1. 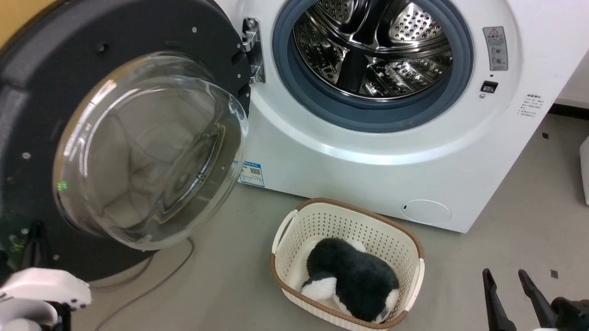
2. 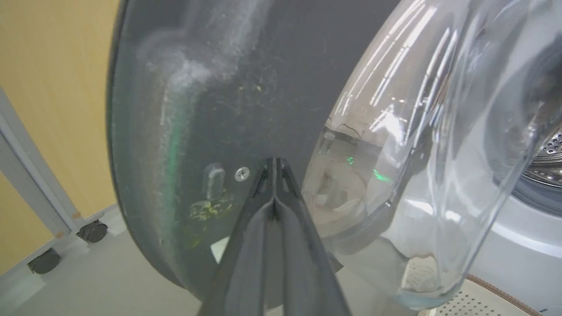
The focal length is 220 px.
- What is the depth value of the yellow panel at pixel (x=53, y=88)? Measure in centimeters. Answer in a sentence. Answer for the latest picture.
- From where the picture was taken, the yellow panel at pixel (x=53, y=88) is about 48.8 cm away.
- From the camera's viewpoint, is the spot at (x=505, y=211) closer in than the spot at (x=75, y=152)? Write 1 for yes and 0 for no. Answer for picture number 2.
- 1
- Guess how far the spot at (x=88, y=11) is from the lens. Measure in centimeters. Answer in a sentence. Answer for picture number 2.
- The estimated depth of the spot at (x=88, y=11) from the camera is 50.3 cm.
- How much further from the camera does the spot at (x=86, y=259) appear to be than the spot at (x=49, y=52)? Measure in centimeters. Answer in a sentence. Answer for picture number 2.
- The spot at (x=86, y=259) is more remote from the camera than the spot at (x=49, y=52) by 18.1 cm.
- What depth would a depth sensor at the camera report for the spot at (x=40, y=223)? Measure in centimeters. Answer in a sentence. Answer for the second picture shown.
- The spot at (x=40, y=223) sits 54.0 cm from the camera.
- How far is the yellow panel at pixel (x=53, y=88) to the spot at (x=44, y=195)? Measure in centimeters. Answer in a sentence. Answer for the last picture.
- The yellow panel at pixel (x=53, y=88) and the spot at (x=44, y=195) are 27.9 cm apart.
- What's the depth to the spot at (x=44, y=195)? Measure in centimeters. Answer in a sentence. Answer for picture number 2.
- The range from the camera to the spot at (x=44, y=195) is 53.3 cm.
